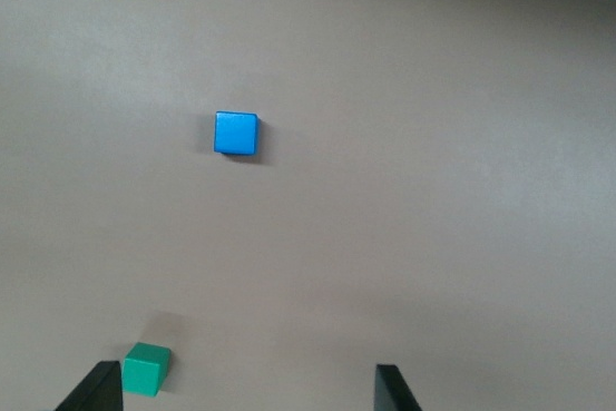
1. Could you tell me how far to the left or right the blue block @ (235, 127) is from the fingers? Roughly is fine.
left: 4 centimeters
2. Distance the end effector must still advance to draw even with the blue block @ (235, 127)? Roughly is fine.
38 centimeters
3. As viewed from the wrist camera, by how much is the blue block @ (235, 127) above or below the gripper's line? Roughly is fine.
up: 13 centimeters
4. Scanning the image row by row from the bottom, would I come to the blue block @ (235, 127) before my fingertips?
no
